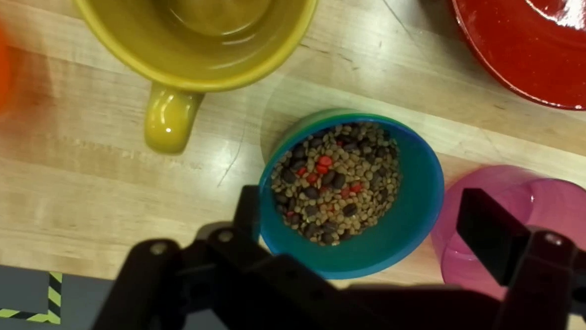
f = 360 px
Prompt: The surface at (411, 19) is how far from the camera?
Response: 235 mm, roughly.

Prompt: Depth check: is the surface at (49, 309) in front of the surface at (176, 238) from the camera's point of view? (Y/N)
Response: N.

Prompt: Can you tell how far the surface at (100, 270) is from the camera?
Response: Close to 295 mm.

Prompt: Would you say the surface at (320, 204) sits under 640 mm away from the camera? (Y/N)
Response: Y.

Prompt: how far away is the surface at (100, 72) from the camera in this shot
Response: Maybe 229 mm.

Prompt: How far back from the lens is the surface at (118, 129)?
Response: Depth: 247 mm.

